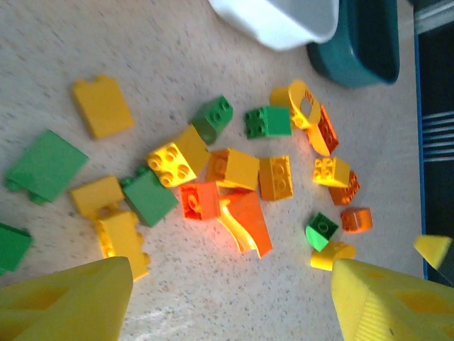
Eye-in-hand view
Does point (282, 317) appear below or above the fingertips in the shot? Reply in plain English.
In the shot, point (282, 317) is below the fingertips.
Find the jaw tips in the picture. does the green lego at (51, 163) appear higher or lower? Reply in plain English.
In the picture, the green lego at (51, 163) appears higher than the jaw tips.
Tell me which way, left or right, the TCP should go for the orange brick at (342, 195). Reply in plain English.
Going by the photo, right.
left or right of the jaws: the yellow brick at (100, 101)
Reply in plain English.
My answer: left.
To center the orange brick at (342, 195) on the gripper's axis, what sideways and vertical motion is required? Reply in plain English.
In gripper coordinates, pointing the fingers straight at the orange brick at (342, 195) calls for a shift of 15.9 cm right and 13.8 cm down.
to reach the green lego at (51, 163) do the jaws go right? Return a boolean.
False
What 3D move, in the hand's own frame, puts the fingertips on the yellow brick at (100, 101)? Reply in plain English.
Move 9.6 cm left, 2.7 cm up and 13.1 cm forward.
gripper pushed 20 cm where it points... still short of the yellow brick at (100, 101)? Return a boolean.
False
